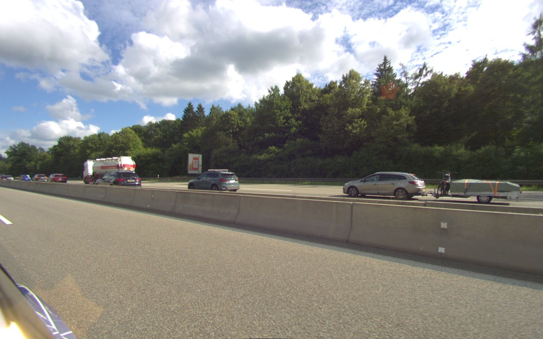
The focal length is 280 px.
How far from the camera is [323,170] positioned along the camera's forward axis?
38.5 metres

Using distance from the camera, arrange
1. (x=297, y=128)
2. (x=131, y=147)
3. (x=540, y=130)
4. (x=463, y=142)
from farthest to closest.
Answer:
(x=131, y=147) → (x=297, y=128) → (x=463, y=142) → (x=540, y=130)

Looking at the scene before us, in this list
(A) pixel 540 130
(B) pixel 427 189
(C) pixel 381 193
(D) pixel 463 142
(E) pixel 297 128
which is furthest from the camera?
(E) pixel 297 128

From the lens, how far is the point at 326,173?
126 ft

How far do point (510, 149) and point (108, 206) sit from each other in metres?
40.3

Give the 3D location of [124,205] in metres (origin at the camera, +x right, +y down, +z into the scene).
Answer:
(-6.64, 1.66, 13.12)

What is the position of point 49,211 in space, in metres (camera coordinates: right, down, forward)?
(-8.98, 1.71, 11.62)

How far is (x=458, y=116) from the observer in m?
37.7

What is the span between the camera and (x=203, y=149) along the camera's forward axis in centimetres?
7258

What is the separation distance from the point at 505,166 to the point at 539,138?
10354 mm

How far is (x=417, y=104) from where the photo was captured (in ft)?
147

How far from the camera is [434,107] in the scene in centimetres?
3936

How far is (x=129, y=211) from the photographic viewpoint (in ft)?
36.8

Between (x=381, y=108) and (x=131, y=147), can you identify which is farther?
(x=131, y=147)

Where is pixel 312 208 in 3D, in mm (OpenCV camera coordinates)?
(1055, 904, 6596)

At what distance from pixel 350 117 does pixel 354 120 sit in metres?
0.67

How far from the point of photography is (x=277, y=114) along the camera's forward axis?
52.8 meters

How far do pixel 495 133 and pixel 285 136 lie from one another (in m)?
28.9

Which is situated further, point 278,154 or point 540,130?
point 278,154

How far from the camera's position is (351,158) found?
37.0m

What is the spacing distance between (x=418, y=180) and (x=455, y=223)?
10849mm

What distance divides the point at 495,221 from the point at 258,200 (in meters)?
5.10

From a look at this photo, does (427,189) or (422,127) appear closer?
(427,189)
